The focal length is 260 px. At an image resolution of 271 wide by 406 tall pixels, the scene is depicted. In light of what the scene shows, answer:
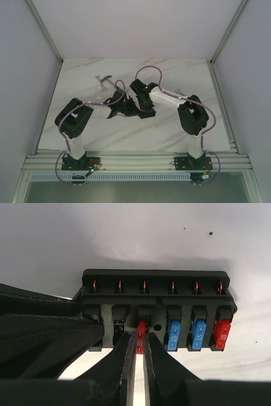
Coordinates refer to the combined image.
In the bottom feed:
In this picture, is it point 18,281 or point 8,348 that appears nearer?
point 8,348

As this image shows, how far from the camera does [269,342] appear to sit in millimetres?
203

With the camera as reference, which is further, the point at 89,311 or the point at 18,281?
the point at 18,281

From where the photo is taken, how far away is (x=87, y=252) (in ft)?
0.52

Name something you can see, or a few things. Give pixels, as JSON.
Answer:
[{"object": "small red fuse", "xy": [140, 335]}]

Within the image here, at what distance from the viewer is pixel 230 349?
20.7cm

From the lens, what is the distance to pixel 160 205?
5.63 inches

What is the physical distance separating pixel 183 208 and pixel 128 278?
52 millimetres

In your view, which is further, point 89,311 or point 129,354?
point 89,311

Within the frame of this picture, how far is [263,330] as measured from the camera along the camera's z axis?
0.640ft

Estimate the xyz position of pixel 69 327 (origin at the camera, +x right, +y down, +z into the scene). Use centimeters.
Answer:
(-3.3, 1.1, 12.8)

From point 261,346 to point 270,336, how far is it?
11mm

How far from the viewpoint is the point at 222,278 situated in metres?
0.16

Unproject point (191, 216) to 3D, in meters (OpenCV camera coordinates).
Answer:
(0.032, -0.051, 0.147)

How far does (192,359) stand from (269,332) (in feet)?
0.21

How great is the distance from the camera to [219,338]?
0.15 metres

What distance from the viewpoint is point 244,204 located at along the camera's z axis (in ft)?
0.47

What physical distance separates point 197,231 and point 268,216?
0.137 feet
